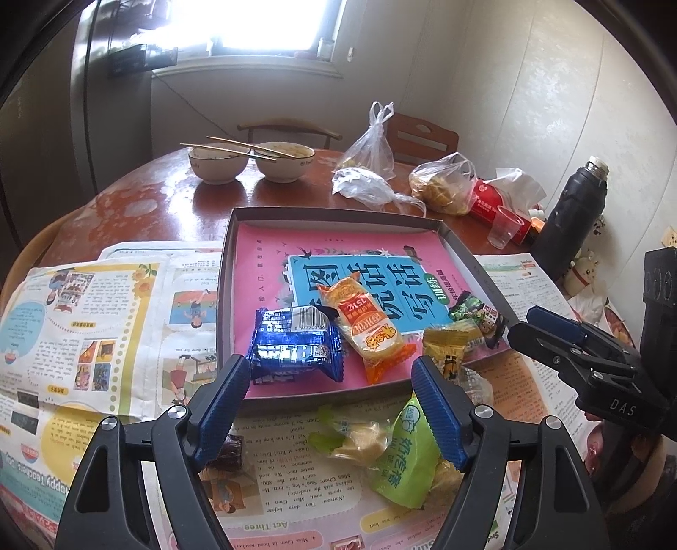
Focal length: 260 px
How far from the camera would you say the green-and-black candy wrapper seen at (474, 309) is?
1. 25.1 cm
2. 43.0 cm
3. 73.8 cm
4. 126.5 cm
1. 25.1 cm
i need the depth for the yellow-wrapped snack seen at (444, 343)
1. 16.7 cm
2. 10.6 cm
1. 16.7 cm
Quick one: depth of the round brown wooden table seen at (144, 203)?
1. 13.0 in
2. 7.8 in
1. 13.0 in
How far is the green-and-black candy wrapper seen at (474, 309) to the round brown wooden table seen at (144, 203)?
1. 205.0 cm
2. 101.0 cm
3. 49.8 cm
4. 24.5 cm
3. 49.8 cm
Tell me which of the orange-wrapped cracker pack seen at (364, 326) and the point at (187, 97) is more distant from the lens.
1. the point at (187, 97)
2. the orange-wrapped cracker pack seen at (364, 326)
1. the point at (187, 97)
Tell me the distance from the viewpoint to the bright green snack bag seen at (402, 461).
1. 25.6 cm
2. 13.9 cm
2. 13.9 cm
